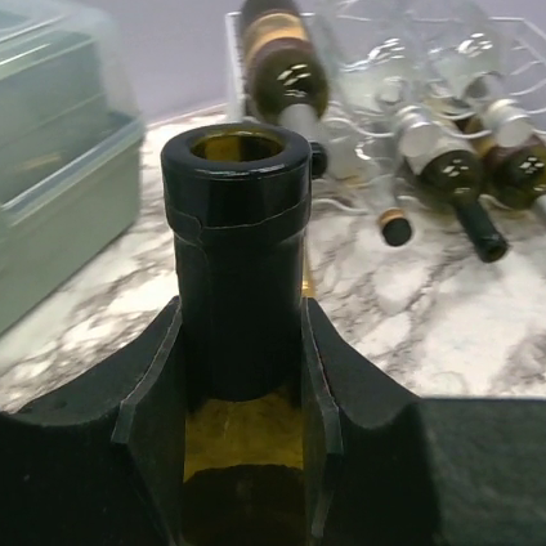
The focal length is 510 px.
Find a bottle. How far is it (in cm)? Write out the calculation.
Position in the image: (285, 79)
Opposite edges: (246, 90), (324, 78)
Size in pixels = √((324 - 246)² + (90 - 78)²) = 79 px
True size ≈ 6.9 cm
Depth = focal length × true size / size in pixels = 510 × 6.9 / 79 = 44.5 cm
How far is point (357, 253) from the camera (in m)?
0.521
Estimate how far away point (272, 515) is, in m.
0.116
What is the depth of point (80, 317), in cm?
44.3
